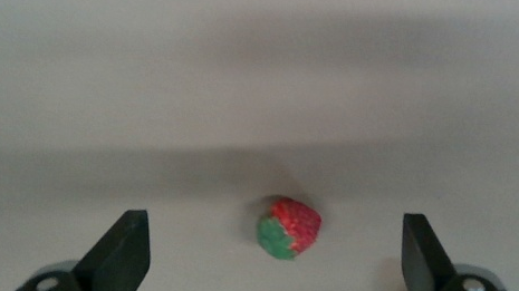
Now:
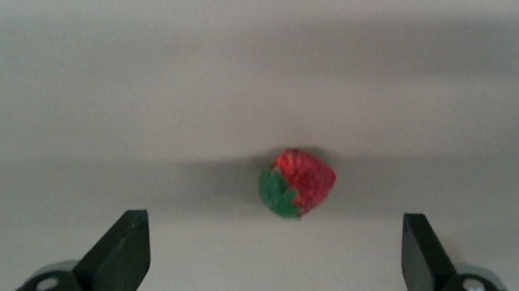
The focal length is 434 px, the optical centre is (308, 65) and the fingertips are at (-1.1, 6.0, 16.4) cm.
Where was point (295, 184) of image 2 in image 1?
[291, 231]
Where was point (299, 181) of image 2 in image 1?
[294, 228]
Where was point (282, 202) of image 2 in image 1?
[280, 248]
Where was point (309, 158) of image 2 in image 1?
[301, 207]
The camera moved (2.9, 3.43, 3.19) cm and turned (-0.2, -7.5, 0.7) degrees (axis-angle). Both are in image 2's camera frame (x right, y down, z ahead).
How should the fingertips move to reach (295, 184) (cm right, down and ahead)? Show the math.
Same point in image 1: (291, 231)
Lens distortion: small
Without the rotation = (291, 231) rotated by (0.2, 7.5, -0.7) degrees = (350, 230)
Shift in x = 350 − 295 = 55 px
Pixels from centre = 350 − 308 = 42 px
Depth = (focal length × move right − pixels from centre × move ahead) / shift = (434 × 2.9 − 42 × 3.19) / 55 = (1258.6 − 133.98) / 55 = 1124.62 / 55 = 20.4 cm
Right of the camera = (x − centre x) × depth / focal length = (295 − 308) × 20.4 / 434 = -0.6 cm
Down from the camera = (y − centre y) × depth / focal length = (184 − 65) × 20.4 / 434 = 5.6 cm
From the fingertips = (right, down, depth) − fingertips = (-0.6, 5.6, 20.4) − (-1.1, 6.0, 16.4) = (0.5, -0.4, 4.0) cm
Between the fingers? no
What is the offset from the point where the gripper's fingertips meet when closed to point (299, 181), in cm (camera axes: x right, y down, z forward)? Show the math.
Same point in image 1: (294, 228)
Lens distortion: small
Without the rotation = (294, 228) rotated by (0.2, 7.5, -0.7) degrees = (353, 227)
Shift in x = 353 − 299 = 54 px
Pixels from centre = 353 − 308 = 45 px
Depth = (focal length × move right − pixels from centre × move ahead) / shift = (434 × 2.9 − 45 × 3.19) / 54 = (1258.6 − 143.55) / 54 = 1115.05 / 54 = 20.6 cm
Right of the camera = (x − centre x) × depth / focal length = (299 − 308) × 20.6 / 434 = -0.4 cm
Down from the camera = (y − centre y) × depth / focal length = (181 − 65) × 20.6 / 434 = 5.5 cm
From the fingertips = (right, down, depth) − fingertips = (-0.4, 5.5, 20.6) − (-1.1, 6.0, 16.4) = (0.7, -0.5, 4.2) cm
Between the fingers? no
